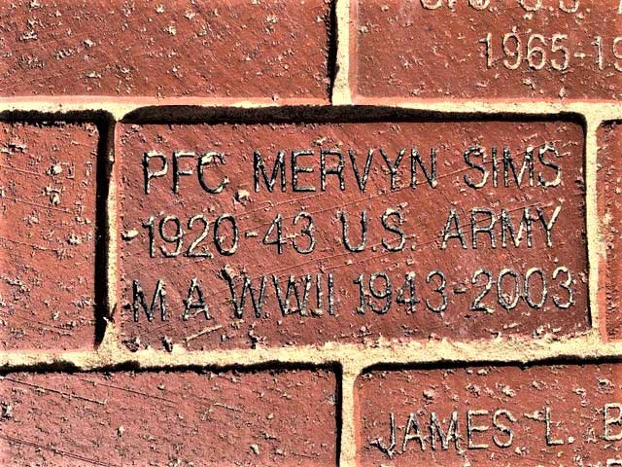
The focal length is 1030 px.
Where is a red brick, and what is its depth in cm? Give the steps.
Position in the image: (329, 234)
Edge pixels: (120, 238), (582, 231)
Size in pixels = √((582 − 120)² + (238 − 231)²) = 462 px
Physical size ≈ 19.7 cm
Depth = focal length × physical size ÷ size in pixels = 1030 × 19.7 ÷ 462 = 43.9 cm
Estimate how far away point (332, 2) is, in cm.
43.8
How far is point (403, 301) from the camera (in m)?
0.440
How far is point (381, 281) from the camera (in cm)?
43.9
